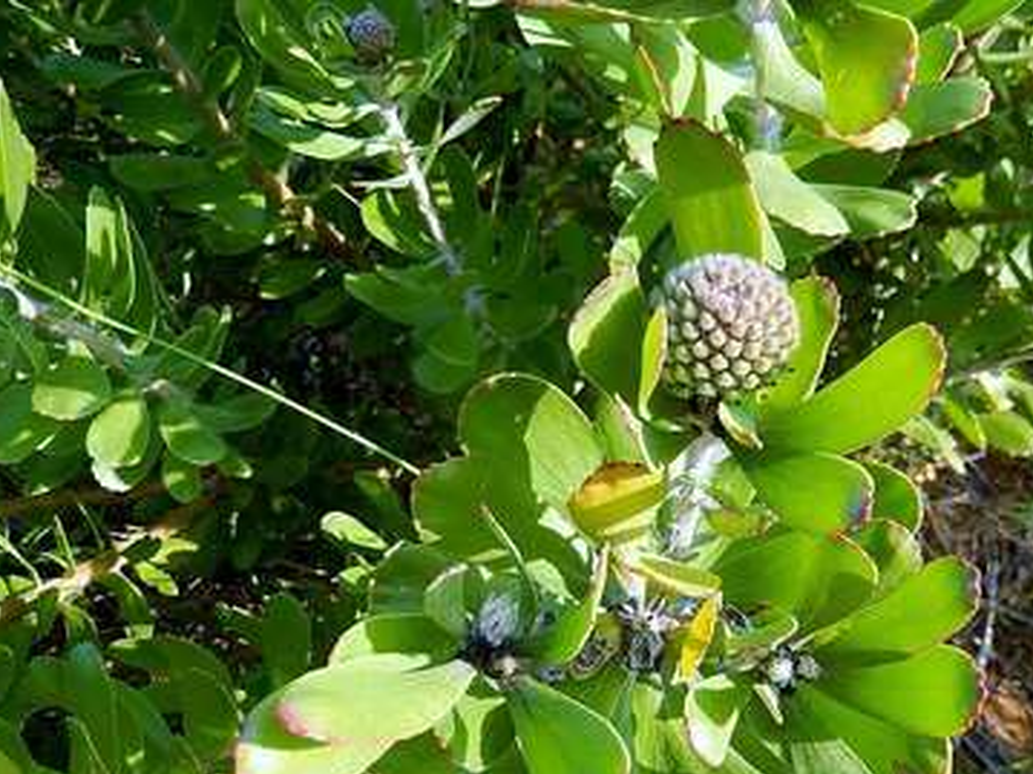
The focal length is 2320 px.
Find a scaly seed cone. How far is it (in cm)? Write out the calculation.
Pixel: (726, 326)
Opposite edges: (712, 398), (738, 257)
Size in the image = √((738 - 712)² + (398 - 257)²) = 143 px
Physical size ≈ 3.5 cm
Depth = focal length · physical size / size in the image = 2320 · 3.5 / 143 = 56.8 cm
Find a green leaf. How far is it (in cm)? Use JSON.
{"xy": [340, 723], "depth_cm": 51.4}
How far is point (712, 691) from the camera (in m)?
0.564
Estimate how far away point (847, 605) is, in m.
0.559
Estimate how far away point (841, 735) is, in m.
0.587
